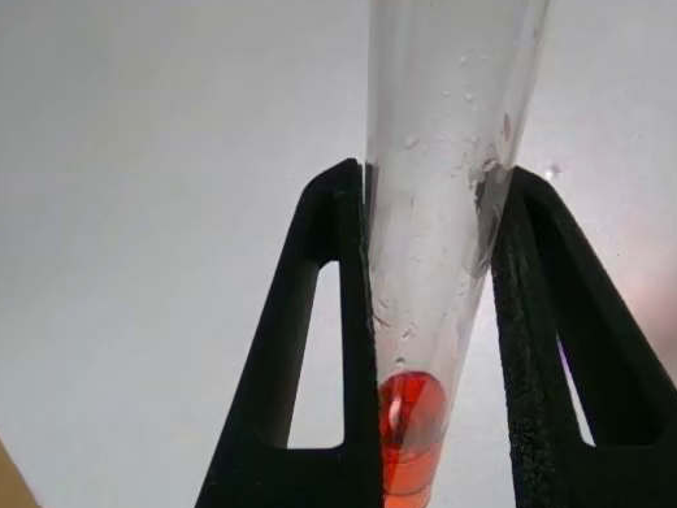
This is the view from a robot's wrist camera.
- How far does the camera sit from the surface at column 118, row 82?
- It's 14.9 inches away.
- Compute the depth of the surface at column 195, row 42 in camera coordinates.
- Approximately 13.9 inches.
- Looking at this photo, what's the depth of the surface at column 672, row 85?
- Estimated at 10.0 inches.
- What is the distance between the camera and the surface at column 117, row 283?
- Maybe 15.4 inches.
